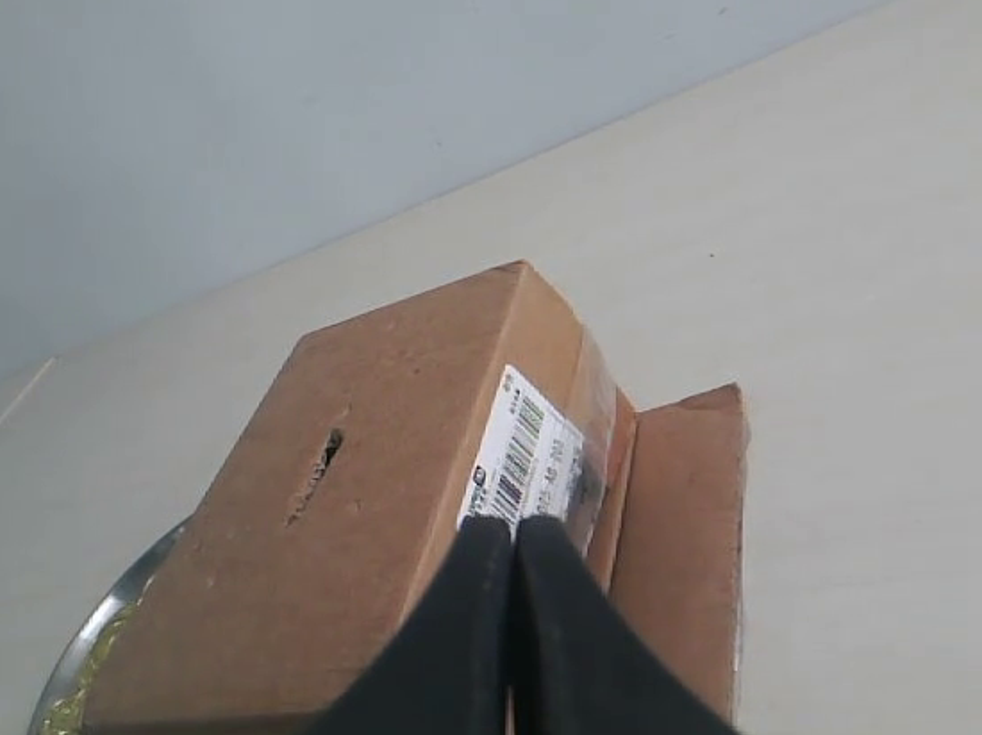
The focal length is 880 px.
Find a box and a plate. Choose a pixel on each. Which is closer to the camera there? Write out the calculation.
Box: at (397, 411), depth ≈ 32.3 cm
Plate: at (59, 684), depth ≈ 48.5 cm
Compare the depths: 32.3 < 48.5
Answer: box
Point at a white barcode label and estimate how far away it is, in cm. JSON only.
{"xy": [524, 473], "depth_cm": 30.4}
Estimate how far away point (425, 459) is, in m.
0.291
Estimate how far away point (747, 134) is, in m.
0.554
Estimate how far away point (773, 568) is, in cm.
31.5
